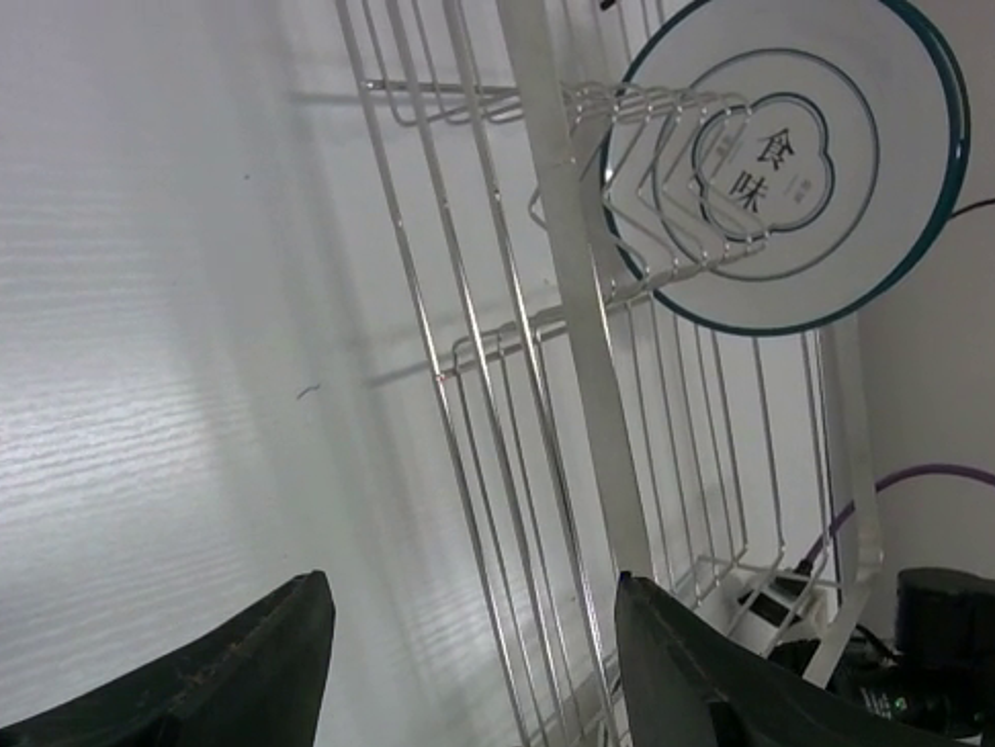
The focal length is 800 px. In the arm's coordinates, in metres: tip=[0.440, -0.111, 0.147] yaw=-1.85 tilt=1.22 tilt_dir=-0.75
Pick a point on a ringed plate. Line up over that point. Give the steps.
Ringed plate: at (805, 174)
Where the gripper would land: (117, 592)
Error right in the image ≈ 0.305 m
Error up in the image ≈ 0.220 m
Image right, in the arm's axes = (cos(yaw), sin(yaw)) = (cos(-1.85), sin(-1.85)) = (-0.276, -0.961)
Image up, in the arm's axes = (-sin(yaw), cos(yaw)) = (0.961, -0.276)
Move = error right × image right + error up × image up = 0.305 × (-0.276, -0.961) + 0.220 × (0.961, -0.276) = (0.127, -0.354) m
Goal = tip + move = (0.440, -0.111) + (0.127, -0.354) = (0.567, -0.465) m
Distance to move = √(0.127² + (-0.354)²) = 0.376 m
Already lined up (within 0.02 m)? 0.376 ≥ 0.02, so no
